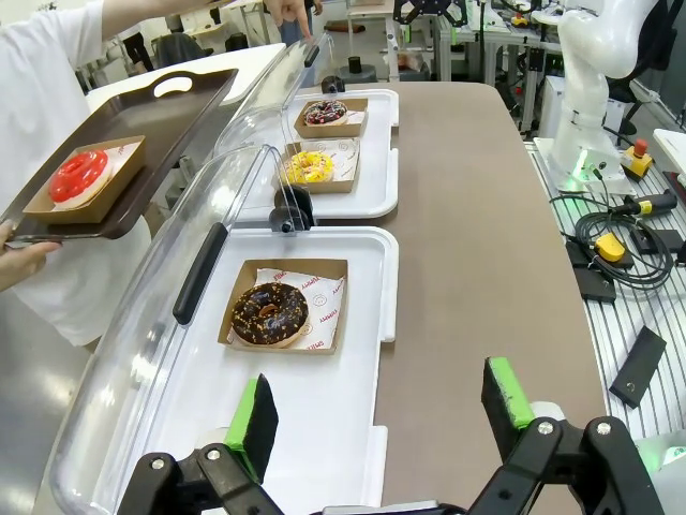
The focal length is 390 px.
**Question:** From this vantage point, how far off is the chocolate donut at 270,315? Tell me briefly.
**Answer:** Somewhere near 17.6 in.

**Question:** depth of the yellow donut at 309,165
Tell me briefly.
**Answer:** Estimated at 26.0 in.

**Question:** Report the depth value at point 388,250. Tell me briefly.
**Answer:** Around 20.1 in.

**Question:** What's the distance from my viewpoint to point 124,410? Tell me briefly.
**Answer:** Maybe 9.9 in.

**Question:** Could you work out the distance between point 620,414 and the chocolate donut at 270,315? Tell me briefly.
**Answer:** Somewhere around 21.1 in.

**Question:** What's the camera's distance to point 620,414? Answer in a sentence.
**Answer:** Its depth is about 17.7 in.

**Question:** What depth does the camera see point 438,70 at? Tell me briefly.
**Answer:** Estimated at 87.6 in.

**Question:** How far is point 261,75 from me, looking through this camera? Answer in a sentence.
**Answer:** I'd estimate 46.7 in.

